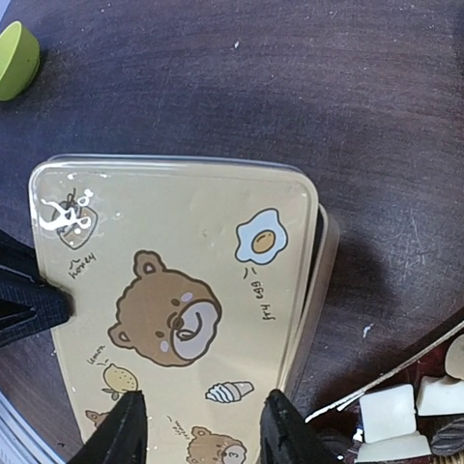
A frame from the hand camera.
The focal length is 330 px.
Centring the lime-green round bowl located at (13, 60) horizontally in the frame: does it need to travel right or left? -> right
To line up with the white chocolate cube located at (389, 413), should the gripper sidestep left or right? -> right
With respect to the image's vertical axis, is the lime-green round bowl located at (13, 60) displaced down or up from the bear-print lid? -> up
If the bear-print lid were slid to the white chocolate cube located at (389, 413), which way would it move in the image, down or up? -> down
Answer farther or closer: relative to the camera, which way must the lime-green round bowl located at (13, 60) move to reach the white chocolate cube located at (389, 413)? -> closer
